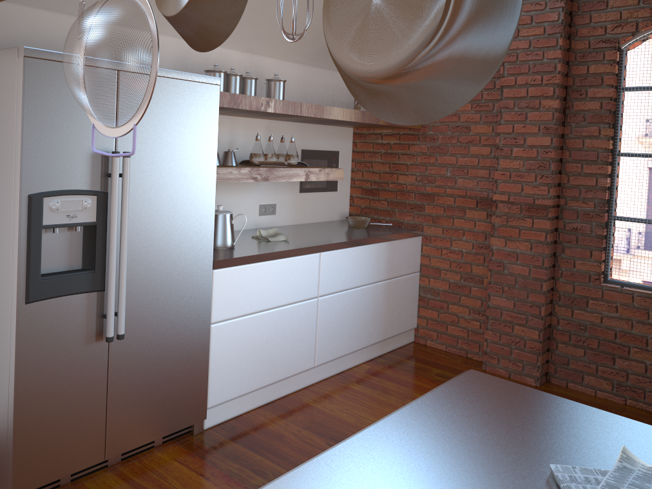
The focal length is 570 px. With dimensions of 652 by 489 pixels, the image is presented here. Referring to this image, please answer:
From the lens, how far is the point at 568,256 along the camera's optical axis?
3668 mm

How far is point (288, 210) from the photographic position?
422 centimetres

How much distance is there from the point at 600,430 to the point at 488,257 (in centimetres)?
288

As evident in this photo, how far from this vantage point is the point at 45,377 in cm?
230

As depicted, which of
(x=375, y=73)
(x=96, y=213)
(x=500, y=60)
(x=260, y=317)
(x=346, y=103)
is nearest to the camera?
(x=500, y=60)

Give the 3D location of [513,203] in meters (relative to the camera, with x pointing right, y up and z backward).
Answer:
(1.23, 0.27, -3.72)

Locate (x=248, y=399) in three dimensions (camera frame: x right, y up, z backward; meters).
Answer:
(-0.42, -0.83, -3.21)

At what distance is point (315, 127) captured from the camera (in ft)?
14.1

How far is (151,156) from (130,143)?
12 cm

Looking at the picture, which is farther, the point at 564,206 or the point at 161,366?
the point at 564,206

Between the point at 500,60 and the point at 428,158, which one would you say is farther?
the point at 428,158

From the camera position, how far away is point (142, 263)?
2.53 m

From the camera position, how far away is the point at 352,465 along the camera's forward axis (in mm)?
1037

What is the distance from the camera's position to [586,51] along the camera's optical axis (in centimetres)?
343

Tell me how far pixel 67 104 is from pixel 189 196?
0.70 m

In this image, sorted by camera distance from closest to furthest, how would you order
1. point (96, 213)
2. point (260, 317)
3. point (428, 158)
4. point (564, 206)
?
point (96, 213) < point (260, 317) < point (564, 206) < point (428, 158)

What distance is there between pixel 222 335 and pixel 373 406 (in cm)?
100

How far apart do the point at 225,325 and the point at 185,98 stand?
3.81ft

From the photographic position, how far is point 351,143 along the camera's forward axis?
4674mm

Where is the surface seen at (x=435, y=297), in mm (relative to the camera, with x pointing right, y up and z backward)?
(820, -396, -4344)

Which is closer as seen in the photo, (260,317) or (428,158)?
(260,317)

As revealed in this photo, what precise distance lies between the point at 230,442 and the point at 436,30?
8.85ft

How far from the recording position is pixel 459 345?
13.9ft
